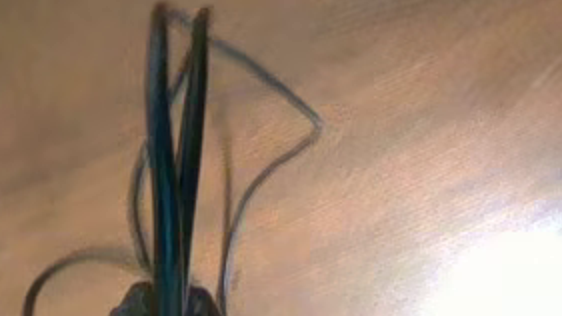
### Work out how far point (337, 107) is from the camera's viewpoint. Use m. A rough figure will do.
about 0.42m

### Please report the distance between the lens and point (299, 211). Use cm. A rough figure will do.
about 42cm

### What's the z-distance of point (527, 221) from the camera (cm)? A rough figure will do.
about 44cm

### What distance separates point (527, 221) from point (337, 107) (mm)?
about 136mm

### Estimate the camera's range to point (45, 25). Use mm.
about 399mm

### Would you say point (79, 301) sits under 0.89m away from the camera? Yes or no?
yes

